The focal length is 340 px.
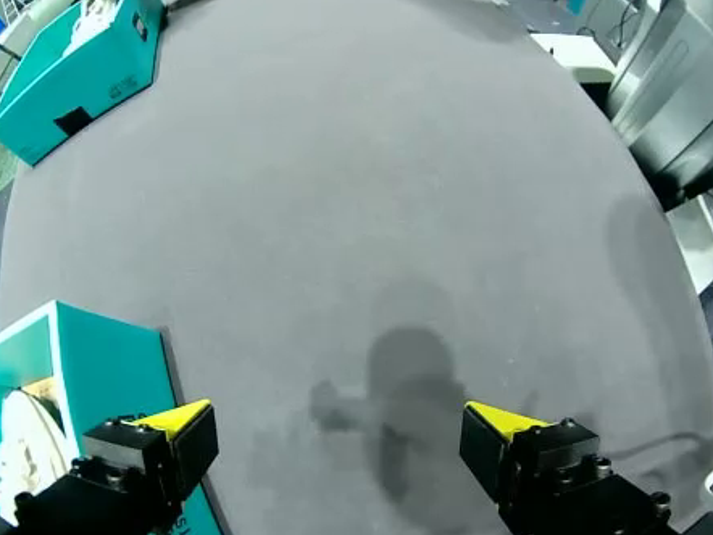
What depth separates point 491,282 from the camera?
0.298 meters

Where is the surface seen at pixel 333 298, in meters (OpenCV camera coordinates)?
(-0.021, 0.028, 0.300)

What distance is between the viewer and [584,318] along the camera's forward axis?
11.09 inches

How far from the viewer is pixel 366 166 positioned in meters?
0.341

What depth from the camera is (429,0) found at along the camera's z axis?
1.472ft

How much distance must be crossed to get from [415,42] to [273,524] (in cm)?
60.1

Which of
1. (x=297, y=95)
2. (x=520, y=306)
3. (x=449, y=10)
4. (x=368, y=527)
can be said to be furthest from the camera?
(x=449, y=10)

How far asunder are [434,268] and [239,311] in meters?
0.183

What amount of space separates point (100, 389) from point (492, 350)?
319 mm

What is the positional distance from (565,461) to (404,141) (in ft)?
1.119

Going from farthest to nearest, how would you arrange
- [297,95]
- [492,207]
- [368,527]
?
1. [297,95]
2. [492,207]
3. [368,527]

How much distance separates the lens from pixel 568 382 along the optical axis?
264mm

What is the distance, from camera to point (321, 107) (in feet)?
1.216

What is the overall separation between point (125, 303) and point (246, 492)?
0.232 meters

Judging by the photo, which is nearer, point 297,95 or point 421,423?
point 421,423

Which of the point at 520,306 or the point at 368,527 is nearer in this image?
the point at 368,527

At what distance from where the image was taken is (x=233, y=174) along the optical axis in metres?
0.347

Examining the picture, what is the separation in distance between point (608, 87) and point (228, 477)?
118.6 cm

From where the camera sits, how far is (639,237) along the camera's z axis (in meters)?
0.304

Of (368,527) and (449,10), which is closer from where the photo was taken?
(368,527)

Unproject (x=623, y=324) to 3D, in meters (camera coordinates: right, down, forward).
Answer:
(0.282, 0.056, 0.276)

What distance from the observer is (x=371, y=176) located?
33.7 cm

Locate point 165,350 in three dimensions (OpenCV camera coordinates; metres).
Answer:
(-0.188, 0.079, 0.291)
